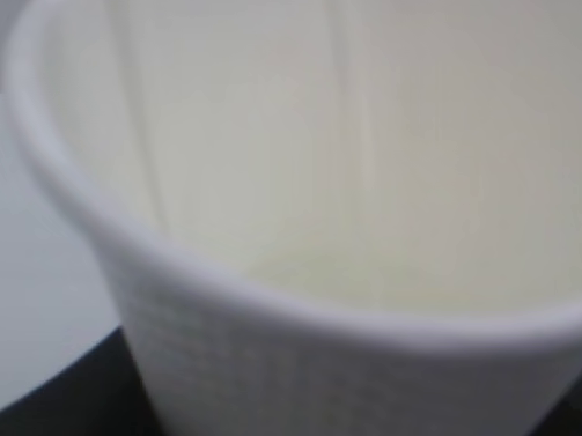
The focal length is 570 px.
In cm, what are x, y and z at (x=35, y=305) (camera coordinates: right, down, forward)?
(-17.0, 5.8, 39.7)

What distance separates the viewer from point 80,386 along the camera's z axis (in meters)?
0.07

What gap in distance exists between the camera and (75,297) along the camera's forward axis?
15.84 inches

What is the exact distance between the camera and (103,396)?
2.76 inches

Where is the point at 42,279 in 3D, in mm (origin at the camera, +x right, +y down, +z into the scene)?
(-174, 42, 417)

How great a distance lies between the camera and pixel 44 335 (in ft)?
1.24

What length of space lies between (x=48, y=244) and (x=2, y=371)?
0.11 meters

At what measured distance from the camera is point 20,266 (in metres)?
0.42

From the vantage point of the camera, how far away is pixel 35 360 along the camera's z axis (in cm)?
36.5

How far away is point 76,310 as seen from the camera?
0.39 metres

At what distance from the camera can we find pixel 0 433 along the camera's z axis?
0.06 m

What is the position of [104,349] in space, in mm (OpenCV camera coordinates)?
(-24, 17, 77)

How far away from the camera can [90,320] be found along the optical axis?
1.270 ft
